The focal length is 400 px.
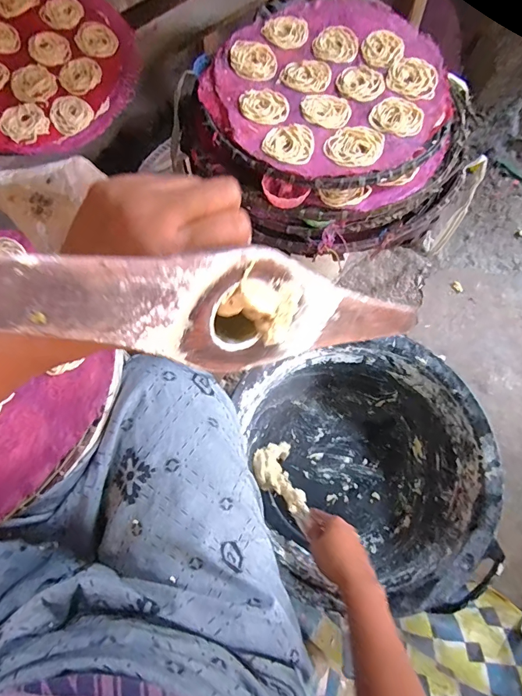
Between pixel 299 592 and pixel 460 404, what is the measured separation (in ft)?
1.237

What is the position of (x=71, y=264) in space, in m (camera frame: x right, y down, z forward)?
(-0.066, -0.029, 0.140)

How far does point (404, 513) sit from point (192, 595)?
1.489 ft

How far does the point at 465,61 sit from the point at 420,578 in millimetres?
1297

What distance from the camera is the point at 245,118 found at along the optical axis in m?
0.542

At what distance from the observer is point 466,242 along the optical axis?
966 mm

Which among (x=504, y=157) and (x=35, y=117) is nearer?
(x=35, y=117)

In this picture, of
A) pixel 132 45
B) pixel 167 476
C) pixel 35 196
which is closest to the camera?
pixel 35 196

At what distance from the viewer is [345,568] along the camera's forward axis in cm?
49.0

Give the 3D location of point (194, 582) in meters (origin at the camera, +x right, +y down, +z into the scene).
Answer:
(-0.069, 0.246, 0.421)

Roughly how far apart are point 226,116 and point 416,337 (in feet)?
1.928

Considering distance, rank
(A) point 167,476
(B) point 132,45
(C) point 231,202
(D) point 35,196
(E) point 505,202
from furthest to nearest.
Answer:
(E) point 505,202
(B) point 132,45
(A) point 167,476
(D) point 35,196
(C) point 231,202

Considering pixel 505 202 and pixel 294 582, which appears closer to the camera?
pixel 294 582

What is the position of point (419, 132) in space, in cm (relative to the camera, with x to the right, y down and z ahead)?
(21.6, -29.4, 53.6)

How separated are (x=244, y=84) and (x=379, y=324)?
0.488 metres

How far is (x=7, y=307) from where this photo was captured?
134 mm

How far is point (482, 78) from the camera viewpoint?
1.074m

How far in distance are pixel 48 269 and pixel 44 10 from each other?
869mm

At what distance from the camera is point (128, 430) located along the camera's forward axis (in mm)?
469

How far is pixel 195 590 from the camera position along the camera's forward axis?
1.368 ft

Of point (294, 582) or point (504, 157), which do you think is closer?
point (294, 582)

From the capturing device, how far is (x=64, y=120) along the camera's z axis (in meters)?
0.658

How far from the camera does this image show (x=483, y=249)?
956mm
